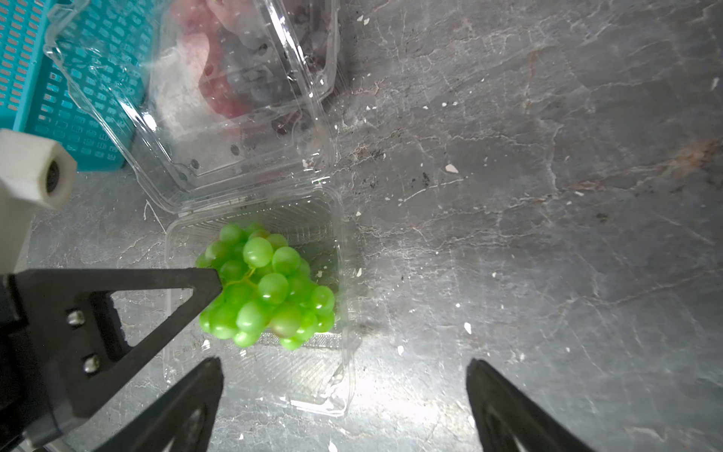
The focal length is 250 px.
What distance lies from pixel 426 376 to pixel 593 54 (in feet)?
0.740

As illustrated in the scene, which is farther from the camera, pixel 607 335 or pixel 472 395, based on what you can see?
pixel 607 335

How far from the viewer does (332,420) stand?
0.208 meters

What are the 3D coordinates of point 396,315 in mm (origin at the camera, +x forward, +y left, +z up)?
(194, -37, -63)

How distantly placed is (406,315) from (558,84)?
17.8cm

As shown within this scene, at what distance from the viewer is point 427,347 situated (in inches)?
7.25

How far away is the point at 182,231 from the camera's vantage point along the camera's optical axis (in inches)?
11.72

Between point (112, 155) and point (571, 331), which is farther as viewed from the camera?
point (112, 155)

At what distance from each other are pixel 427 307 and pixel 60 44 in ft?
1.365

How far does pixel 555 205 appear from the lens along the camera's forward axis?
0.529 feet

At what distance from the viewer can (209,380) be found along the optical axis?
0.078 m

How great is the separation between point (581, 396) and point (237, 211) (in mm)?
299

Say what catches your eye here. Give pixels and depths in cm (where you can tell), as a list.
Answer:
- lid [176, 165]
- open box [274, 380]: 23.2 cm

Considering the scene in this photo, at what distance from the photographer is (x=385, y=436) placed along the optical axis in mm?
190

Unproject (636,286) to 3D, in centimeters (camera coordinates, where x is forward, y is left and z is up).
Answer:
(14.4, -16.4, -3.1)

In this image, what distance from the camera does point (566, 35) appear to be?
16.6cm

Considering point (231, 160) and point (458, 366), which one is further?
point (231, 160)

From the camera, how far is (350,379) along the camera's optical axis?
0.671ft
